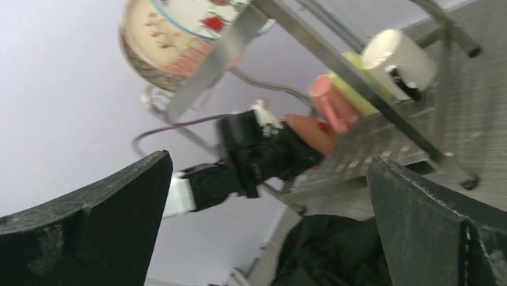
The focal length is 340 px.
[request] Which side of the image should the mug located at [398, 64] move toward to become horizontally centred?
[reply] Left
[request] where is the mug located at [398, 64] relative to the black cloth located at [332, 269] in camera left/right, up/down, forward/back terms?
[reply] Right by 116 mm, up by 291 mm and forward by 71 mm
